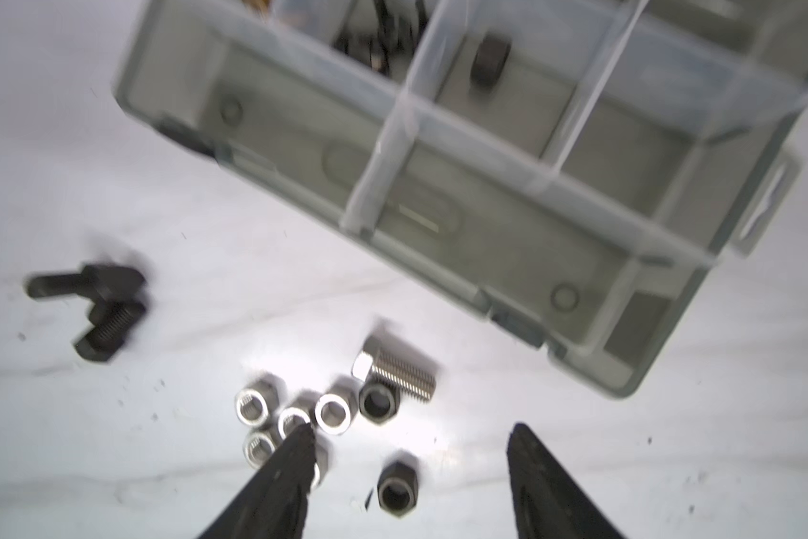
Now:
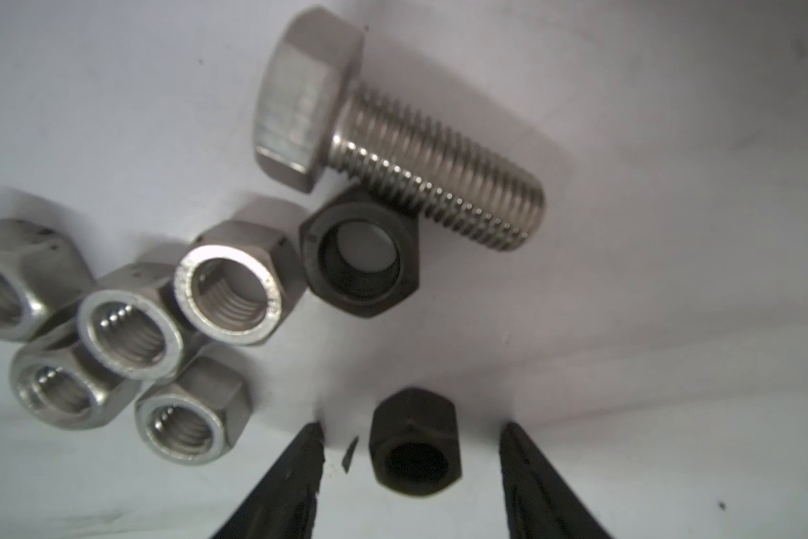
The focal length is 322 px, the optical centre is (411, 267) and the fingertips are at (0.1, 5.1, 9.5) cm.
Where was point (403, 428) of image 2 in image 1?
[390, 476]
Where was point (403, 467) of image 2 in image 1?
[390, 498]
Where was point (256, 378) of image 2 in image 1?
[331, 454]
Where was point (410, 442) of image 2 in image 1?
[393, 483]
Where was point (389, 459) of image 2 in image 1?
[384, 493]
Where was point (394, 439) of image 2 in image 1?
[386, 482]
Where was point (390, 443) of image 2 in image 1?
[385, 484]
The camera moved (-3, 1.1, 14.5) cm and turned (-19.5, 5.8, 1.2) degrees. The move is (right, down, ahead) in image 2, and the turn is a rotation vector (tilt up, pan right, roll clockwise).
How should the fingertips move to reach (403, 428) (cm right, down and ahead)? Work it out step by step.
Same point in image 1: (390, 476)
Lens distortion: small, but non-square pixels can throw off triangulation
Depth ≈ 8.0 cm
Right of the camera ≈ -0.2 cm
Down from the camera ≈ 3.7 cm
Offset = (right, down, depth) − fingertips = (-0.2, 3.7, 8.0) − (0.1, 5.1, 9.5) = (-0.3, -1.4, -1.5) cm
If I closed now, would that point be between the fingertips? no
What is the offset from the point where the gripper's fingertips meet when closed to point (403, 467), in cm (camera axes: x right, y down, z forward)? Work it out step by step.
Same point in image 1: (390, 498)
Lens distortion: small, but non-square pixels can throw off triangulation
Depth ≈ 8.7 cm
Right of the camera ≈ -0.2 cm
Down from the camera ≈ 5.0 cm
Offset = (right, down, depth) − fingertips = (-0.2, 5.0, 8.7) − (0.1, 5.1, 9.5) = (-0.3, -0.1, -0.8) cm
If I closed now, would that point be between the fingertips? yes
